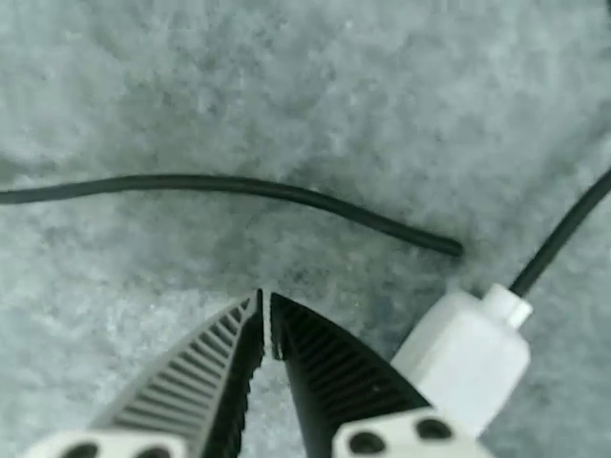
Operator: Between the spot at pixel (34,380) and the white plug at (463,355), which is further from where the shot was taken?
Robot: The spot at pixel (34,380)
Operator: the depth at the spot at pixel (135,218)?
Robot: Roughly 12.8 centimetres
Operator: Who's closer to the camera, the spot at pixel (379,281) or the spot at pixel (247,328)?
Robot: The spot at pixel (247,328)
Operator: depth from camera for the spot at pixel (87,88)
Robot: Roughly 12.0 centimetres
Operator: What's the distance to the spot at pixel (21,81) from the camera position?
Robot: Roughly 12.0 centimetres
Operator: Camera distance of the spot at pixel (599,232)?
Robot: Roughly 12.2 centimetres
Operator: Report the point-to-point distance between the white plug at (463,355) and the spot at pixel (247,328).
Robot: Roughly 5.8 centimetres
